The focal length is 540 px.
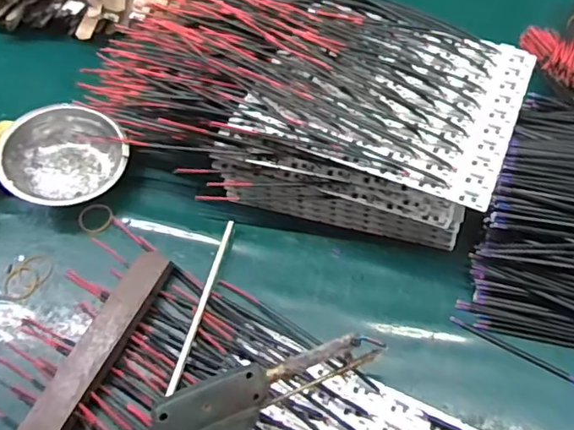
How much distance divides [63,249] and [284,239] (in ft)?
0.734

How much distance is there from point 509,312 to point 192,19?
458 millimetres

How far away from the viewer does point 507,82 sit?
50.0 cm

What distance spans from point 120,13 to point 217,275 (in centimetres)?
41.2

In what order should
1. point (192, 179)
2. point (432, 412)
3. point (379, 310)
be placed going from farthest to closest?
point (192, 179) → point (379, 310) → point (432, 412)

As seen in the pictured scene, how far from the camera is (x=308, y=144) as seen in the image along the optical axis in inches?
18.99

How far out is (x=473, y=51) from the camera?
52.2 cm

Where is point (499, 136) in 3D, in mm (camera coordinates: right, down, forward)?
(191, -71, 469)

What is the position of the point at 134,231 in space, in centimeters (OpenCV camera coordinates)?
(-15.7, 1.6, 58.3)

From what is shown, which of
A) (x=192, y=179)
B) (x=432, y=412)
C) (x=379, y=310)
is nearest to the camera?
(x=432, y=412)

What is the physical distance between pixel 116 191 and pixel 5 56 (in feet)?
0.940

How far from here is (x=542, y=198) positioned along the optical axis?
484mm

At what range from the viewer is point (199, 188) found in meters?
0.597

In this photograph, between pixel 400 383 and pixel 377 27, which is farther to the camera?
pixel 377 27

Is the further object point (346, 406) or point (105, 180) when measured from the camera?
point (105, 180)

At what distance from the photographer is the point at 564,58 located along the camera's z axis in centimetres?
58.6

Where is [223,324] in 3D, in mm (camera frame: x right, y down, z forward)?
(-57, 101, 515)

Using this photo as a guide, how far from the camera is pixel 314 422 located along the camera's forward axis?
1.524 feet

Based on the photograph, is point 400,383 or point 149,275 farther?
point 149,275

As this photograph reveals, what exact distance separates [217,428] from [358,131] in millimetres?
267

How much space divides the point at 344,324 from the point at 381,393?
7.0 centimetres

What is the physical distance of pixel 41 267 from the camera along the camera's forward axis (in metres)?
0.561

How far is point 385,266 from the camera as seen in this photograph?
53.9 centimetres
